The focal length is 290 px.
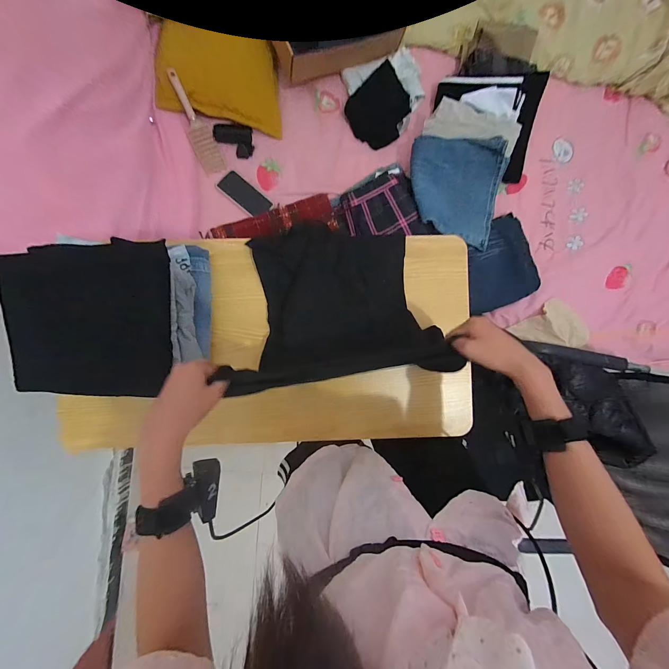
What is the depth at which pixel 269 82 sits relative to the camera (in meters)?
0.88

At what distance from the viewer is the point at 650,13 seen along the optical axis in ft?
2.82

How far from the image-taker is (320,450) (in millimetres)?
549

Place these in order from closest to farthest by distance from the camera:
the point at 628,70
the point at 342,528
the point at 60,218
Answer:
1. the point at 342,528
2. the point at 60,218
3. the point at 628,70

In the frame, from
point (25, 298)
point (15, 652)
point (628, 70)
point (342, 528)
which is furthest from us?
point (628, 70)

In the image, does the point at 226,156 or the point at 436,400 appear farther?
the point at 226,156

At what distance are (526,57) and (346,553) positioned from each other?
1278 millimetres

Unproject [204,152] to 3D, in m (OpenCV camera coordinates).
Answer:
(-0.380, -0.531, 0.856)

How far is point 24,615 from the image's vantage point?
0.81 m

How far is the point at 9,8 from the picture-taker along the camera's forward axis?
1.696ft

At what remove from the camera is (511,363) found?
37.2 centimetres

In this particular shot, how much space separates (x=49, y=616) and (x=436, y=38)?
6.817 feet

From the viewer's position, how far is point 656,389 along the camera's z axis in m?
0.86

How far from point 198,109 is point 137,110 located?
16.1 centimetres

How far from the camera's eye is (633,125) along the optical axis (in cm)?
93.9

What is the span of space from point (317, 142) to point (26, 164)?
684 millimetres

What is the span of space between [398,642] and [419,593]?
3.1 cm

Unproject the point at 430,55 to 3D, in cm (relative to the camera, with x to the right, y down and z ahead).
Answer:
(29.6, -85.9, 90.3)

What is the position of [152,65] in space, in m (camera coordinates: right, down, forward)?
(-0.466, -0.690, 0.753)

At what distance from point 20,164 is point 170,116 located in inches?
15.42

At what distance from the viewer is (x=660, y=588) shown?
10.23 inches

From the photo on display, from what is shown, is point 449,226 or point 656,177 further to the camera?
point 656,177

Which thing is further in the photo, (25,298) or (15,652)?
(15,652)
